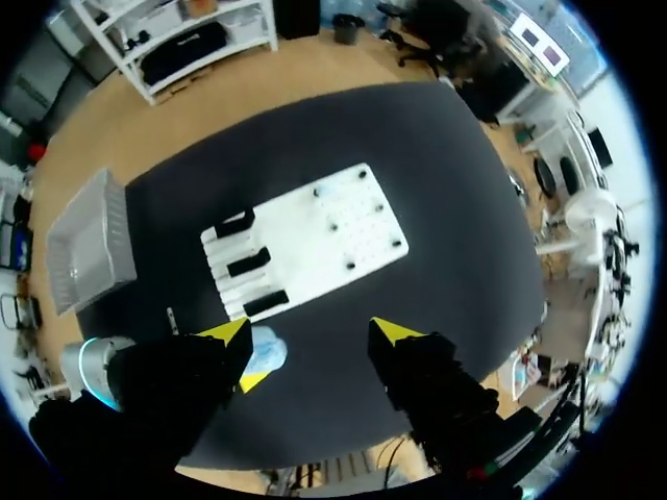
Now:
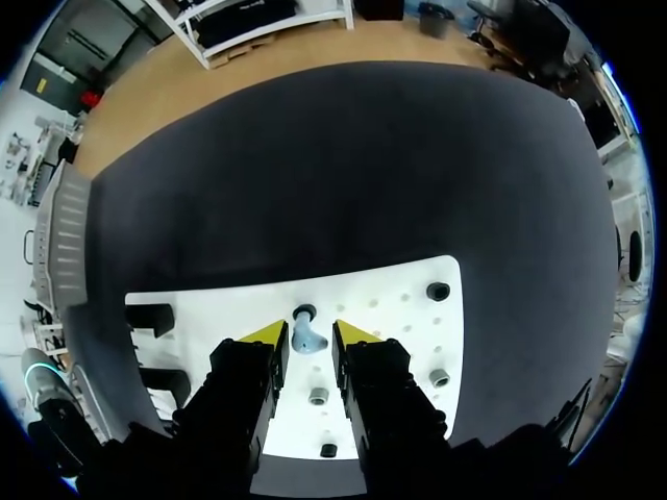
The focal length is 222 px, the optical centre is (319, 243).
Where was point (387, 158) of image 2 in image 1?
[331, 138]
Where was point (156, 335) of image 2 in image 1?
[250, 222]
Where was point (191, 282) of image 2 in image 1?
[255, 203]
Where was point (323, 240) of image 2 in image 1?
[315, 169]
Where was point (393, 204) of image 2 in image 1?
[337, 152]
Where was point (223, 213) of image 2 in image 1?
[268, 169]
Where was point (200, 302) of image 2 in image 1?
[265, 208]
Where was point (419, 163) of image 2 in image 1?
[344, 137]
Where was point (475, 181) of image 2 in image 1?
[369, 138]
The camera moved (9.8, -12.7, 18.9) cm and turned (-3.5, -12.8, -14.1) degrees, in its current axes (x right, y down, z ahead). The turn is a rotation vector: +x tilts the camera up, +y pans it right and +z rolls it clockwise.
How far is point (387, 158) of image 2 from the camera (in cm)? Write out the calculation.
Same point in image 1: (331, 138)
Lens distortion: too large to triangulate
Depth by eye ≈ 13.8 cm
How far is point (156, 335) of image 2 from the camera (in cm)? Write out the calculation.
Same point in image 1: (250, 222)
Lens distortion: too large to triangulate
Depth by eye ≈ 11.5 cm
